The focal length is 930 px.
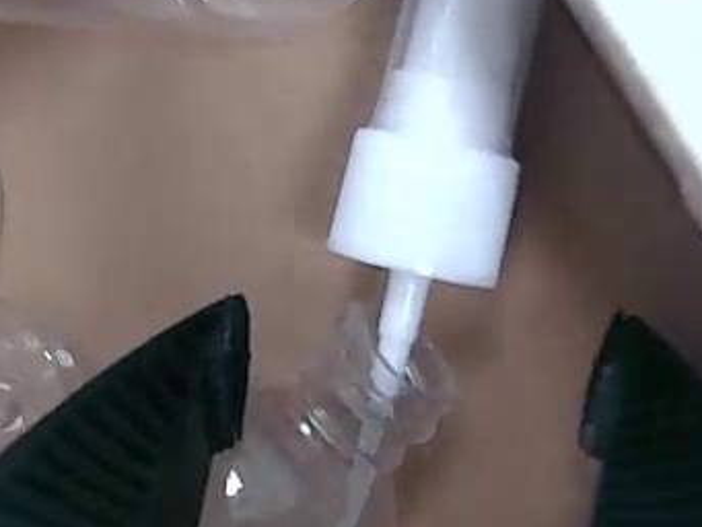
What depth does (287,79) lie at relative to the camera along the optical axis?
16.0cm

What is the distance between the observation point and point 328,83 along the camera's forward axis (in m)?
0.158

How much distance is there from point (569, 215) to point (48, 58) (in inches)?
4.02

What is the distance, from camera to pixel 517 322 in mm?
153

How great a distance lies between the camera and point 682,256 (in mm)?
142

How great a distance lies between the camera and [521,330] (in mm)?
153

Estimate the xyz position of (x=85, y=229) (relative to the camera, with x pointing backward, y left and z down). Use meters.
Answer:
(-0.178, 0.052, -0.007)

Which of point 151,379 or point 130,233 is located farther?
point 130,233

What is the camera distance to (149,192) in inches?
6.79

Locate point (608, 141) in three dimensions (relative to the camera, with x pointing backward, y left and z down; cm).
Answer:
(-14.4, -3.9, -1.9)

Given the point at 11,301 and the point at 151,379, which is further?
the point at 11,301

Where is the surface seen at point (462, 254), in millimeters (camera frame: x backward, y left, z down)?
(-137, -16, -1)

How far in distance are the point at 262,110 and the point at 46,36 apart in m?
0.048

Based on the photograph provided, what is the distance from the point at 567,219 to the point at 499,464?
0.139 feet

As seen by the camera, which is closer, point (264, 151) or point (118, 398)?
point (118, 398)

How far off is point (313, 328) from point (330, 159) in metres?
0.030

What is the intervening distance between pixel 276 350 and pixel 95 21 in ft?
0.230

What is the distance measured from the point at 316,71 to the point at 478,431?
6.7 cm

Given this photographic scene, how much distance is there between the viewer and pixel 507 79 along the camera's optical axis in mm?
136

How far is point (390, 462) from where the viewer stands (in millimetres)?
161

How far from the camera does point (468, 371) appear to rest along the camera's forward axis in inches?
6.18
